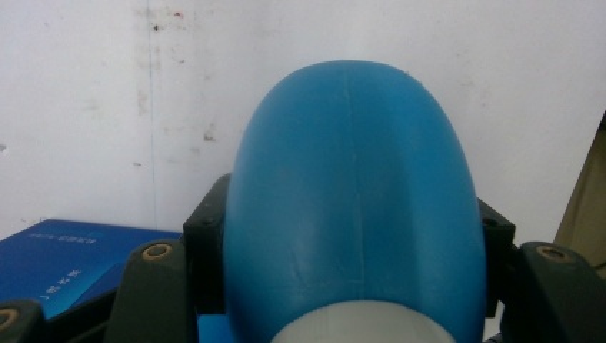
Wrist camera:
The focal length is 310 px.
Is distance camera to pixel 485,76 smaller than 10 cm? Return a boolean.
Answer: False
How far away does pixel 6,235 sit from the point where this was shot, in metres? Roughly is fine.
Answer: Close to 0.25 m.
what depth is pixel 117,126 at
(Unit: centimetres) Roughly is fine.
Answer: About 22 cm.
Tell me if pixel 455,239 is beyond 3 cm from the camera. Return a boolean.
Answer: True
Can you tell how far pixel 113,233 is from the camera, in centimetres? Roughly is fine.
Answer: The depth is 23 cm.
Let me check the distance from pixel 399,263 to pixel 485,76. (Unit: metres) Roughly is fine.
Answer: They're about 0.18 m apart.
